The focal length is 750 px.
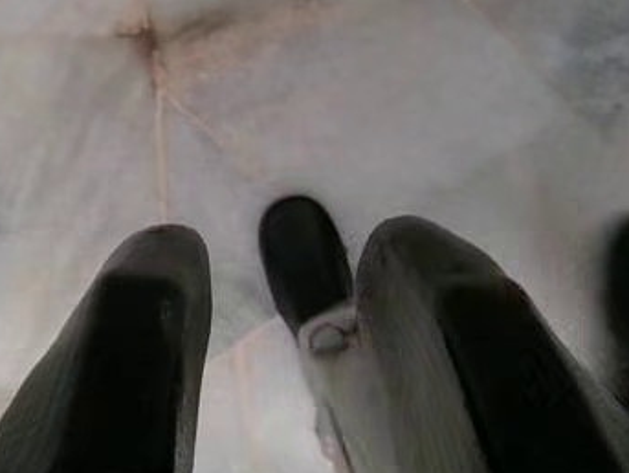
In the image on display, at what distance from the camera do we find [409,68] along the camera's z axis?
65.5 centimetres

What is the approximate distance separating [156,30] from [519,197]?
0.35 m

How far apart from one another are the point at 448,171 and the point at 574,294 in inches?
6.30

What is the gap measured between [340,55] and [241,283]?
21.9 centimetres

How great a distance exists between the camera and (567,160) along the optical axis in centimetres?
68.0

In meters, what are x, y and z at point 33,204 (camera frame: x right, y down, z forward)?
(-0.251, -0.028, 0.637)

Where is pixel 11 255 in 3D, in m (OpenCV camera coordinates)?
(-0.272, 0.018, 0.641)

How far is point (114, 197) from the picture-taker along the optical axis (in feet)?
2.11

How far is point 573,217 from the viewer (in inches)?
27.02

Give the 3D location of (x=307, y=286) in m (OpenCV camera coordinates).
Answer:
(-0.008, 0.042, 0.628)

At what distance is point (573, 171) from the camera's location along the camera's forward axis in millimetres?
681

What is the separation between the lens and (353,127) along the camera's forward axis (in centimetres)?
65.6

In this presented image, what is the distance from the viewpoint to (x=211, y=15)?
0.63 metres

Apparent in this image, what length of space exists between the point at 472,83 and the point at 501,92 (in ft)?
0.09

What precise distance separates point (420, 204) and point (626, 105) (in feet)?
0.66

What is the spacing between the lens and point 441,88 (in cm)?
66.0

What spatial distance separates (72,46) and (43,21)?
0.03 m

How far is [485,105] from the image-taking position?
0.67 m
